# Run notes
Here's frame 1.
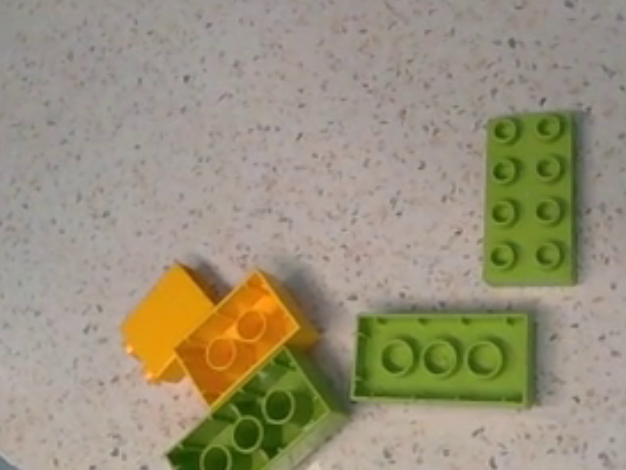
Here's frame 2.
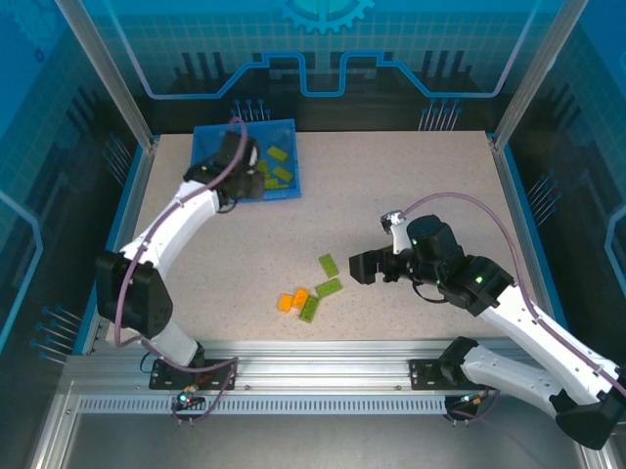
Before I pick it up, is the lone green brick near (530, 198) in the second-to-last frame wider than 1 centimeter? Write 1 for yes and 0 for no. 1
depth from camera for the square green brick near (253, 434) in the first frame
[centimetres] 33.8 centimeters
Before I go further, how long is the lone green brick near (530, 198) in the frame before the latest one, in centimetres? 6.5 centimeters
